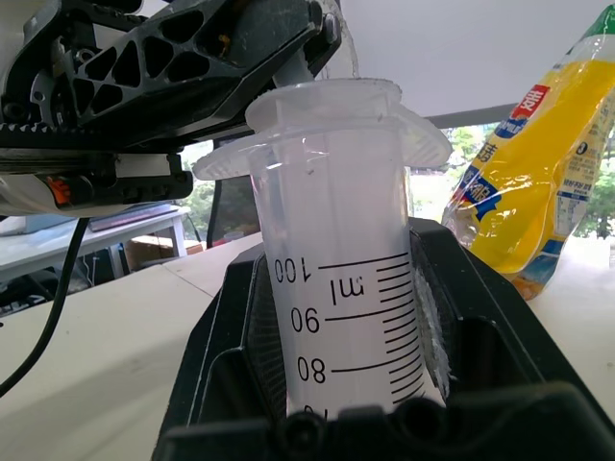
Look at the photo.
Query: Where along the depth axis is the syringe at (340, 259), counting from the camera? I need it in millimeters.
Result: 76 mm
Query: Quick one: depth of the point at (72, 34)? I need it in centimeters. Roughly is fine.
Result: 10 cm
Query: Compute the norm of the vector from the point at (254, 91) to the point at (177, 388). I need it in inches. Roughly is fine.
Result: 2 in
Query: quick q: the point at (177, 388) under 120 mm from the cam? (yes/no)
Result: Yes
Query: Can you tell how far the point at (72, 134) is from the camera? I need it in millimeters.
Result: 96 mm
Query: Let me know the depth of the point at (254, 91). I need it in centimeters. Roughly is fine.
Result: 8 cm
